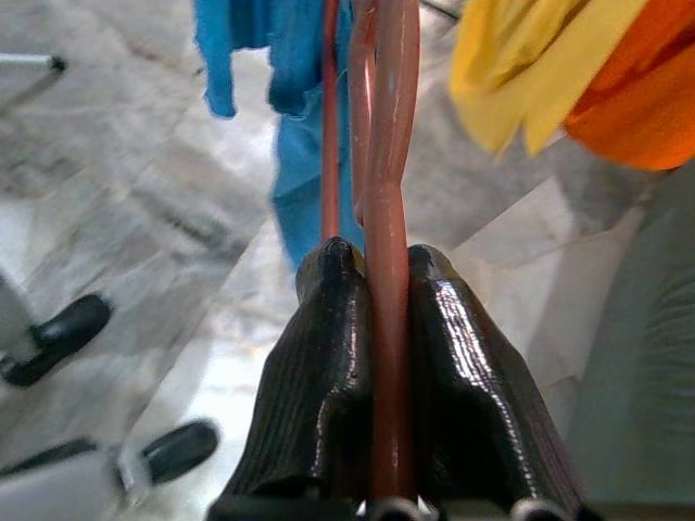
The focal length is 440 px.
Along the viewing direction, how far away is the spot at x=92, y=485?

~38.5 centimeters.

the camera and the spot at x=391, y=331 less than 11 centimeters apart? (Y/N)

Y.

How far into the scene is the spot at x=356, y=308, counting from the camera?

~6.7 centimeters.

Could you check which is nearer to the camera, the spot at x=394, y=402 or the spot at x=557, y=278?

The spot at x=394, y=402.

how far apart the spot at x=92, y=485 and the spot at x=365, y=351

~43.4 centimeters.

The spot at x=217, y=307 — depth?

~77.6 centimeters.

